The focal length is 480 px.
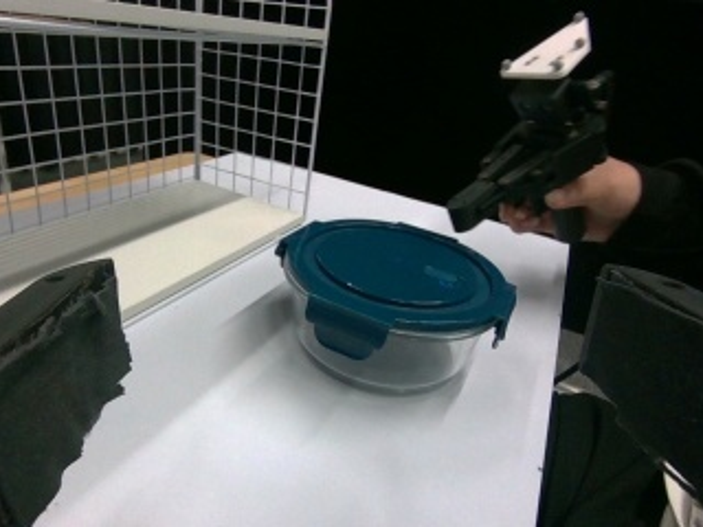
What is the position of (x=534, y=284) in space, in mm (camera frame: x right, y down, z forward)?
(180, 21, 491)

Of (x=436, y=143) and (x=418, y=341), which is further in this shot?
(x=436, y=143)

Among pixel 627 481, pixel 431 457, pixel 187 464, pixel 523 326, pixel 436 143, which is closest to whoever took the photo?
pixel 187 464

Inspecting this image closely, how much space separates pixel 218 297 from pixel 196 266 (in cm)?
3.5

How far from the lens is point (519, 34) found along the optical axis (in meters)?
0.822

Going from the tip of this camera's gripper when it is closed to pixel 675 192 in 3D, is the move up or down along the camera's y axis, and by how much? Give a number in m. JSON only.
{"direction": "up", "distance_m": 0.065}

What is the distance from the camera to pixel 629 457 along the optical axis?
0.367 m

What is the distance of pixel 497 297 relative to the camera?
318mm

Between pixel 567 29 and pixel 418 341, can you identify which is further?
pixel 567 29

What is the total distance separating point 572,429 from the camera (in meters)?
0.395

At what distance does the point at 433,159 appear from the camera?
3.068 ft

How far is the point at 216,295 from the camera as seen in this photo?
37.4 cm

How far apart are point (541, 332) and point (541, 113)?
17.5 cm

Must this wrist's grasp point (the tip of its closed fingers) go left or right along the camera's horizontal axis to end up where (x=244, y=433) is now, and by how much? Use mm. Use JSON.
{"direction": "left", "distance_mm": 57}

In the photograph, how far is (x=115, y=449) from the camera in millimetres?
229

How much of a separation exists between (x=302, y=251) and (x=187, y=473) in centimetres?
15.6

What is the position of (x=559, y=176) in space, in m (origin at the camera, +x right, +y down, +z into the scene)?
(0.152, -0.064, 0.367)

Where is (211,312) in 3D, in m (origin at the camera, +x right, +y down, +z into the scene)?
(-0.105, 0.037, 0.350)

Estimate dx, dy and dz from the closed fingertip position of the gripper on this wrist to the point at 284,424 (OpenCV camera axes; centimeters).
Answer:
(-3.7, 8.4, 15.2)

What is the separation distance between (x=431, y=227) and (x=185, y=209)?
0.285m

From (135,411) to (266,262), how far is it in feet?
0.674

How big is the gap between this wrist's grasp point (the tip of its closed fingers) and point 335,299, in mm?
168

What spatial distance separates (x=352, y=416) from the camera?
0.282 m

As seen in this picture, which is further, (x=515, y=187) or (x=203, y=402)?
(x=515, y=187)

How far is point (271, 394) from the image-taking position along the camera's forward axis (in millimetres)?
287

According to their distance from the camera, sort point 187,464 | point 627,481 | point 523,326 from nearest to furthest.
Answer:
1. point 187,464
2. point 627,481
3. point 523,326

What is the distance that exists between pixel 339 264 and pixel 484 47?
68.7 cm
